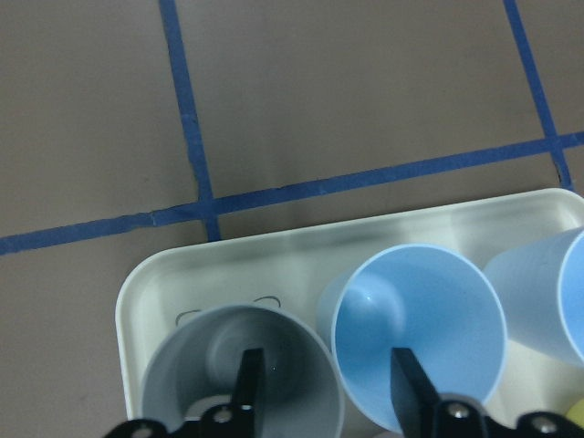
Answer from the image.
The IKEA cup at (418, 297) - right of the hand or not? Yes.
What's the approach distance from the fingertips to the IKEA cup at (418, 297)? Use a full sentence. For the fingertips to be even with the IKEA cup at (418, 297), the arm must advance 2.7 inches.
